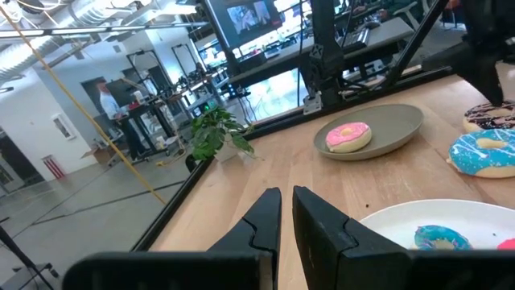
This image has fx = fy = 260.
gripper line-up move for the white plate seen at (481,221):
right 8 in, down 4 in
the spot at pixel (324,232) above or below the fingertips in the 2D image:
below
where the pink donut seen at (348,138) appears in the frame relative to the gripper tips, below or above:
above
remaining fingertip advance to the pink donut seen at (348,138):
13 in
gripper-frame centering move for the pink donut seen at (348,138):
right 6 in, down 3 in
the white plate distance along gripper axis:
4 in
